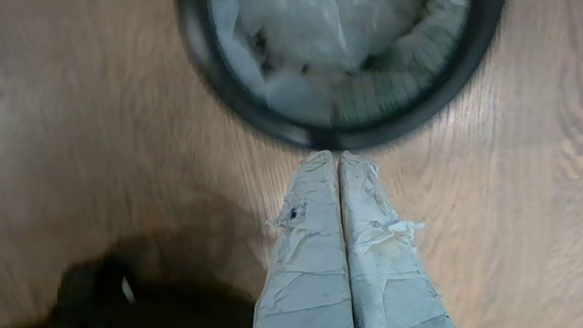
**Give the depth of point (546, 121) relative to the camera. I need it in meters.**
About 0.651 m

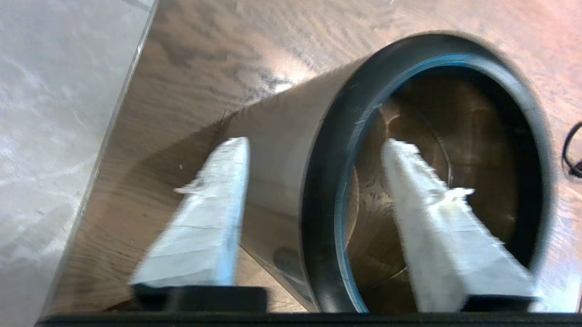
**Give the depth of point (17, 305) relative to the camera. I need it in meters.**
About 0.342 m

